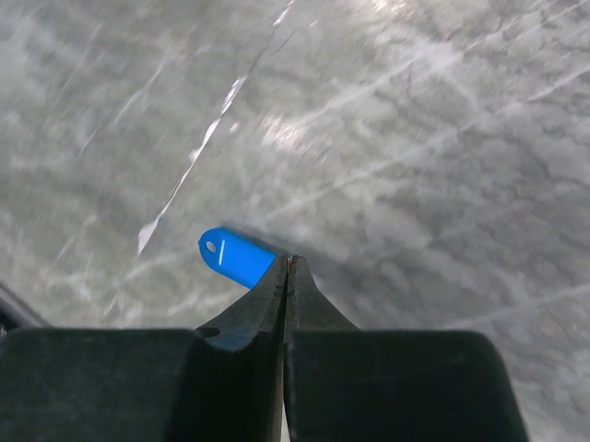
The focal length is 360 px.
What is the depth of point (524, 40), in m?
0.113
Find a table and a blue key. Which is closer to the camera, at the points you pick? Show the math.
Table: at (442, 138), depth ≈ 13.0 cm
Blue key: at (235, 255), depth ≈ 16.2 cm
Comparison: 13.0 < 16.2
Answer: table
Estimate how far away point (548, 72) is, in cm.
11.4
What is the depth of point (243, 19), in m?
0.136
